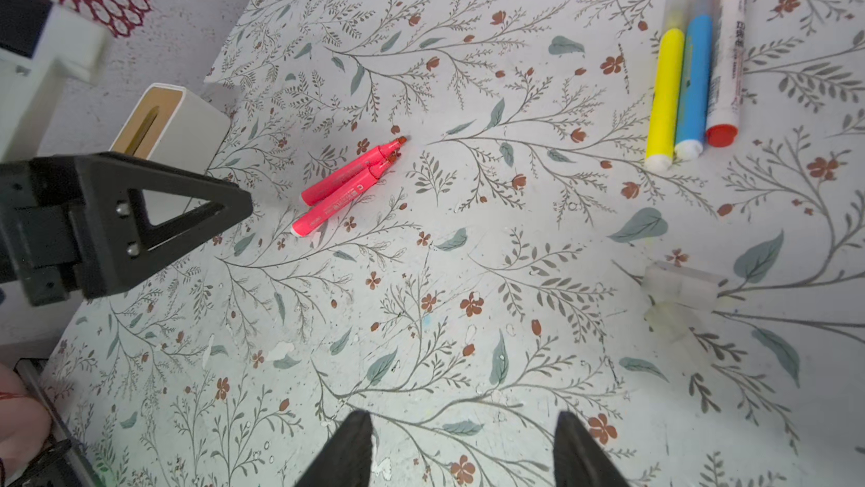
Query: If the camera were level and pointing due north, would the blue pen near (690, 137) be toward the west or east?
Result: east
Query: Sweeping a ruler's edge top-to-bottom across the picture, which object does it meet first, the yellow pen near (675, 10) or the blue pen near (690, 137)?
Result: the yellow pen
